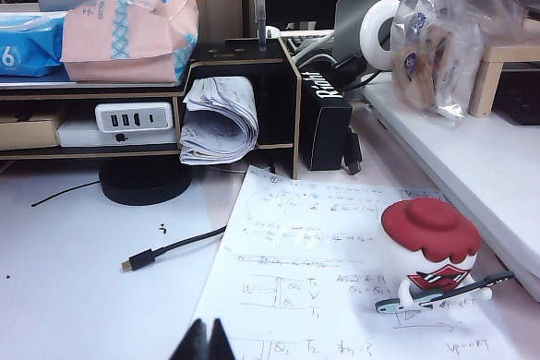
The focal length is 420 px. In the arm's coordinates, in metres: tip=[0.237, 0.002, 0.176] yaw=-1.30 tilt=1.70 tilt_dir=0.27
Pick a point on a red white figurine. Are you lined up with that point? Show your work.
Red white figurine: at (428, 258)
Where the gripper would land if lowered straight down: below the image
Gap right in the image ≈ 0.119 m
Gap up in the image ≈ 0.156 m
Image right, in the arm's axes = (cos(yaw), sin(yaw)) = (cos(-1.30), sin(-1.30)) = (0.267, -0.964)
Image up, in the arm's axes = (-sin(yaw), cos(yaw)) = (0.964, 0.267)
Move = gap right · image right + gap up · image up = 0.119 · (0.267, -0.964) + 0.156 · (0.964, 0.267) = (0.182, -0.073) m
New position = tip + move = (0.237, 0.002) + (0.182, -0.073) = (0.419, -0.071) m
Distance to move = √(0.182² + (-0.073)²) = 0.196 m
Lined up (within 0.02 m)? 0.196 ≥ 0.02, so no
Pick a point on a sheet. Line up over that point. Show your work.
Sheet: at (318, 292)
Where the gripper would land if lowered straight down: below the image
Gap right in the image ≈ 0.054 m
Gap up in the image ≈ 0.183 m
Image right, in the arm's axes = (cos(yaw), sin(yaw)) = (cos(-1.30), sin(-1.30)) = (0.267, -0.964)
Image up, in the arm's axes = (-sin(yaw), cos(yaw)) = (0.964, 0.267)
Move = gap right · image right + gap up · image up = 0.054 · (0.267, -0.964) + 0.183 · (0.964, 0.267) = (0.191, -0.003) m
New position = tip + move = (0.237, 0.002) + (0.191, -0.003) = (0.428, -0.001) m
Distance to move = √(0.191² + (-0.003)²) = 0.191 m
Lined up before moving (within 0.02 m)? 0.191 ≥ 0.02, so no
